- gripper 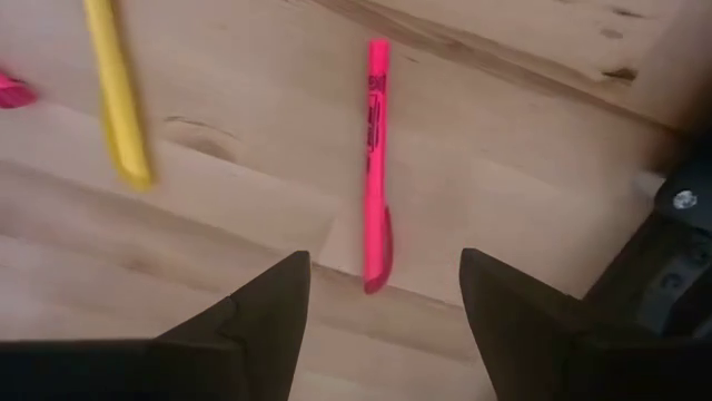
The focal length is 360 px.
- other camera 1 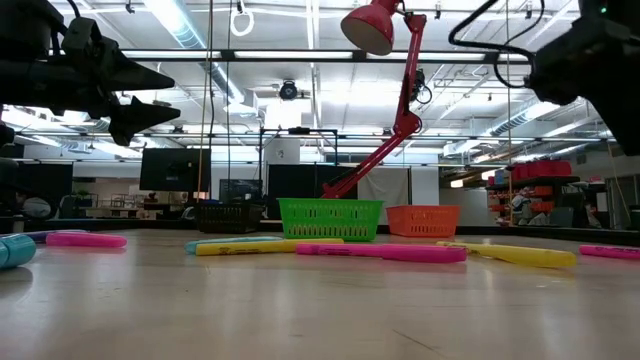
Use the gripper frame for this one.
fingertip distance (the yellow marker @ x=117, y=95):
15 cm
